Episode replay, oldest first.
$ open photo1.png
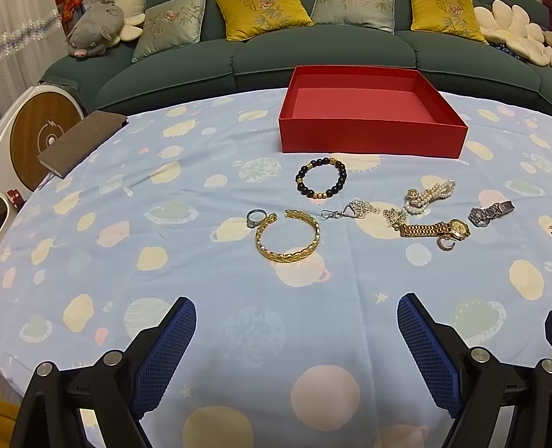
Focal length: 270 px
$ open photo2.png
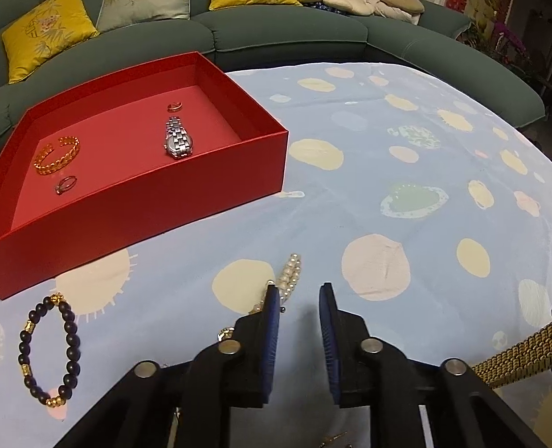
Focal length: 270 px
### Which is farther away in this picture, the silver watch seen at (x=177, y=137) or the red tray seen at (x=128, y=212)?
the silver watch

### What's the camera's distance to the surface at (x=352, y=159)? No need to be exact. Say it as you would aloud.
nine inches

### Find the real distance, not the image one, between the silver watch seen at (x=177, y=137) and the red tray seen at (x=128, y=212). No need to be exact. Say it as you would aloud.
four inches

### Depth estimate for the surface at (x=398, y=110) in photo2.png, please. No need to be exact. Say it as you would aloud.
twelve inches

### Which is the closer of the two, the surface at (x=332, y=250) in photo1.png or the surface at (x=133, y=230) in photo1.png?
the surface at (x=332, y=250) in photo1.png

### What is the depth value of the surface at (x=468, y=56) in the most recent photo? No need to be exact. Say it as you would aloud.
twenty-nine inches

